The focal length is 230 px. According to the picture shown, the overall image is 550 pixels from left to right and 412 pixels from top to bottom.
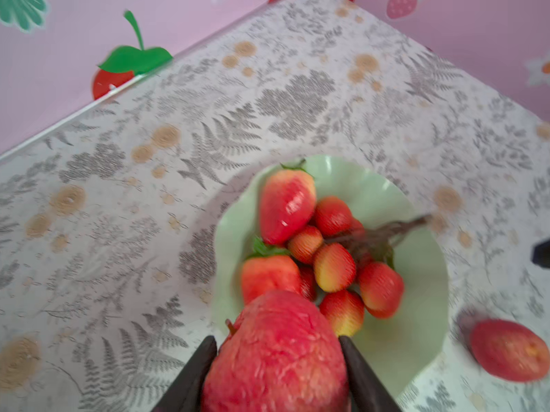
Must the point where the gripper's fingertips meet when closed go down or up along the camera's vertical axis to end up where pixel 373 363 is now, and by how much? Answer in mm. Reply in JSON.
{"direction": "down", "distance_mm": 83}

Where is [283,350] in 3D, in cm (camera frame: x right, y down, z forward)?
(0.3, 4.0, 6.7)

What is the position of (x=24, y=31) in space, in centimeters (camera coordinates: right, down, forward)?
(-29.1, -19.2, 28.3)

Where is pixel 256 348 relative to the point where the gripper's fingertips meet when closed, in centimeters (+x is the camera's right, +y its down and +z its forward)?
(-0.7, -1.4, -2.4)

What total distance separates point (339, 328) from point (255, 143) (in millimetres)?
254

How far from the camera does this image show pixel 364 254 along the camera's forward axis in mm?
207

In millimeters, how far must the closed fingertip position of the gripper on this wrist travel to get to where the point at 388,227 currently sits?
150

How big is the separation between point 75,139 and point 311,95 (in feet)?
1.200

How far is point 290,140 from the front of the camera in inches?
13.78

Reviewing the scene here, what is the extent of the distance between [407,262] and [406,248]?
0.014m

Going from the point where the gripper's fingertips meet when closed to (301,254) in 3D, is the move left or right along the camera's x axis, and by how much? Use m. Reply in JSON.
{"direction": "right", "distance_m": 0.025}

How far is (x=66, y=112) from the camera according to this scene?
354 millimetres

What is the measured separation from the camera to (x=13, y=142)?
32.9 centimetres

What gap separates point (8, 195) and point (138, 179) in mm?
169

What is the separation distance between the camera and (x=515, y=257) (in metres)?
0.283

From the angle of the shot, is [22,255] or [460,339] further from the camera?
[22,255]

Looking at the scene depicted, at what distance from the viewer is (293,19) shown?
0.465m

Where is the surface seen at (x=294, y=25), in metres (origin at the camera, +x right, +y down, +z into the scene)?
(0.037, -0.326, 0.457)

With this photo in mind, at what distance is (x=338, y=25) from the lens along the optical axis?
0.457 metres

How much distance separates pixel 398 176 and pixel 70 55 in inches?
18.69

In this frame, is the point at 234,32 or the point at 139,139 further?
the point at 234,32

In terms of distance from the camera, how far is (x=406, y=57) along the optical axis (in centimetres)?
42.2

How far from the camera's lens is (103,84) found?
1.208 ft

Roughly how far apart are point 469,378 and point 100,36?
60.3 centimetres

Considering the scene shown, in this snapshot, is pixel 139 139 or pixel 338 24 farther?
pixel 338 24

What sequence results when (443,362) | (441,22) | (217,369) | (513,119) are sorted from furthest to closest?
1. (441,22)
2. (513,119)
3. (443,362)
4. (217,369)

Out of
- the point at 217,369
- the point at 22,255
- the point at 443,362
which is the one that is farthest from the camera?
the point at 22,255
